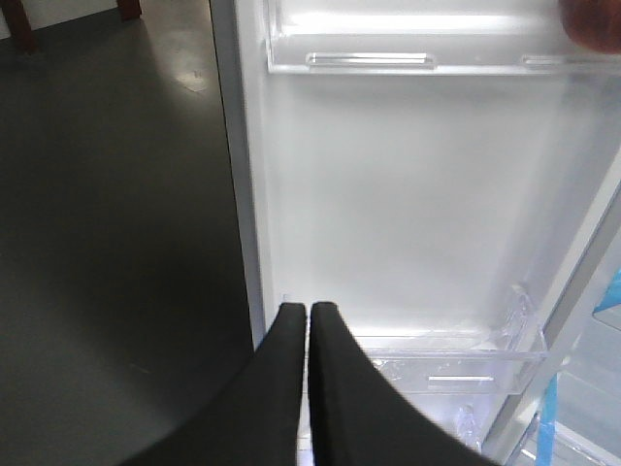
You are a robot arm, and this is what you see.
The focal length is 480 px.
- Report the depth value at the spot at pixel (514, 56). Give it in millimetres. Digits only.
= 310
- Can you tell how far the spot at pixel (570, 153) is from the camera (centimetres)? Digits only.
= 43.6
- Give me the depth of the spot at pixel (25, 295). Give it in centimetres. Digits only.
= 152.7
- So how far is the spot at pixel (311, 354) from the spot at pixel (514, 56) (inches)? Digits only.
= 10.9
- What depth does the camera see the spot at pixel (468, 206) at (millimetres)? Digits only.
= 476
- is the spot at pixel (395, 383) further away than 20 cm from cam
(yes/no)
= yes
